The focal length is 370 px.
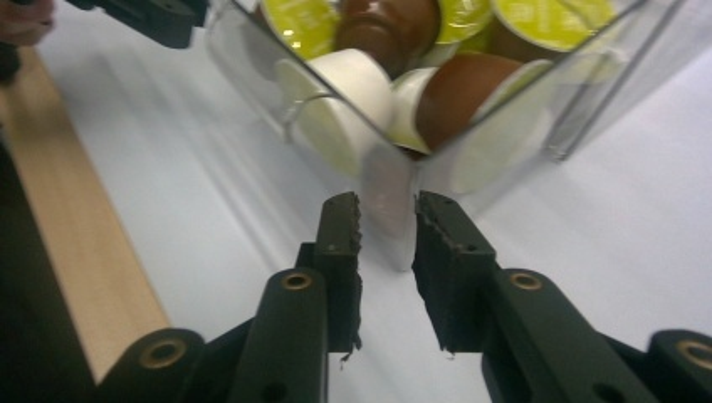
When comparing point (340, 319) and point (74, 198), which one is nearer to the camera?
point (340, 319)

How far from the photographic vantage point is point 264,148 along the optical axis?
0.230 m

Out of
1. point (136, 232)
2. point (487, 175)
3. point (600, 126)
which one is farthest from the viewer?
point (600, 126)

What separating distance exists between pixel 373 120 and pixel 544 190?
0.121 metres

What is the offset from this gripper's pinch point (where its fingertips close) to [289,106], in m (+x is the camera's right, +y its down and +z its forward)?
(-0.033, -0.043, 0.022)

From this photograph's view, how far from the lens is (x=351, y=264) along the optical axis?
7.1 cm

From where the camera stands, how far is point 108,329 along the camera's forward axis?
0.178 metres

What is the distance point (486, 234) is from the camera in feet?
0.629

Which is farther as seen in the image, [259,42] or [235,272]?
[235,272]

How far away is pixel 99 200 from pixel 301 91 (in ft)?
0.552

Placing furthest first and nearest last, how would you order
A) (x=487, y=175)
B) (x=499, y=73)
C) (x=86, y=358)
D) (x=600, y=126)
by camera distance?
(x=600, y=126)
(x=86, y=358)
(x=487, y=175)
(x=499, y=73)

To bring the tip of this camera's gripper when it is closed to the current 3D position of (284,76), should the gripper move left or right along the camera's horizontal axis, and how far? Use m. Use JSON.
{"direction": "left", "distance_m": 0.034}

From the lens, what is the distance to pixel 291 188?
21.3 centimetres

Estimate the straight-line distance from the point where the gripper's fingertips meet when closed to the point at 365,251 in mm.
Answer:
80

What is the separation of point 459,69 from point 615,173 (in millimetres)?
143

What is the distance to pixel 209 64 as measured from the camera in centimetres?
27.5

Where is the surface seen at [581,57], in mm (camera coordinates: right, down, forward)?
(74, -47, 117)

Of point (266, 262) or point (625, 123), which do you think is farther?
point (625, 123)

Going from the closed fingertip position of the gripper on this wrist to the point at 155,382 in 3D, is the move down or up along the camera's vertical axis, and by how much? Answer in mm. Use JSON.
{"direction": "down", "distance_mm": 16}

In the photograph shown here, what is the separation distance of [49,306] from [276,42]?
0.181 metres

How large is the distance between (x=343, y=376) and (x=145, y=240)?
130 mm

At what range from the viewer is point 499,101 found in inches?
4.40

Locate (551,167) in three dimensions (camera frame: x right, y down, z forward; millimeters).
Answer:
(115, -21, 211)

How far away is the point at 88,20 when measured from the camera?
313 millimetres

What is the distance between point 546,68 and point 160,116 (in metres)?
0.237

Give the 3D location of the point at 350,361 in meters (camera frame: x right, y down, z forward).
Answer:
(-0.002, 0.072, 0.164)

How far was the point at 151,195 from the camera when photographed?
0.216m
